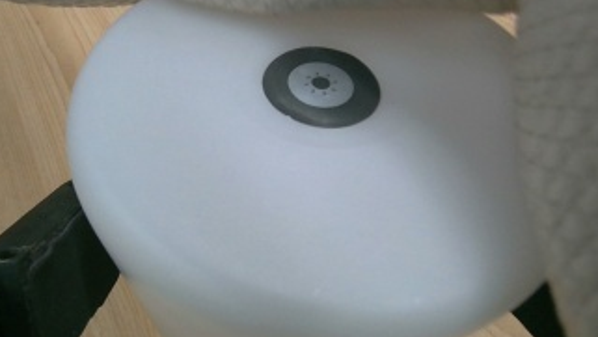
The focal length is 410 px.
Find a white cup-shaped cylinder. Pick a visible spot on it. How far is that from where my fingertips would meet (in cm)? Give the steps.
Where the fingertips would meet: at (293, 192), depth ≈ 11.2 cm
White cup-shaped cylinder: at (321, 248), depth ≈ 4.7 cm
Ahead = object depth - fingertip depth = 4.7 - 11.2 = -6.5 cm
Right of the fingertips ≈ -0.2 cm
Down from the fingertips ≈ 0.2 cm
Distance = sqrt(ahead^2 + right^2 + down^2) = sqrt((-6.5)^2 + (-0.2)^2 + 0.2^2) = 6.5 cm
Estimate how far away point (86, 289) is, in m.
0.07
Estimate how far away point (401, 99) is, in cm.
6.2
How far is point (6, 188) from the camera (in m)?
0.19
